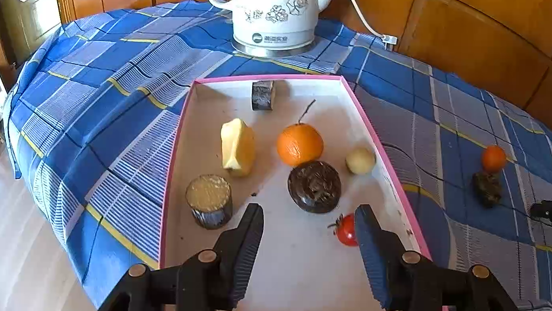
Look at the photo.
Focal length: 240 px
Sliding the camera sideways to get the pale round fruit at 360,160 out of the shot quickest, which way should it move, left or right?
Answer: left
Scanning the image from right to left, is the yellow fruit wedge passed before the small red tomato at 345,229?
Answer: no
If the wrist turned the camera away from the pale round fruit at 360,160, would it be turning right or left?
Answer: left
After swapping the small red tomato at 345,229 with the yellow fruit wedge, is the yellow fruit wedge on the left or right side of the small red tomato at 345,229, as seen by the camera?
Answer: right
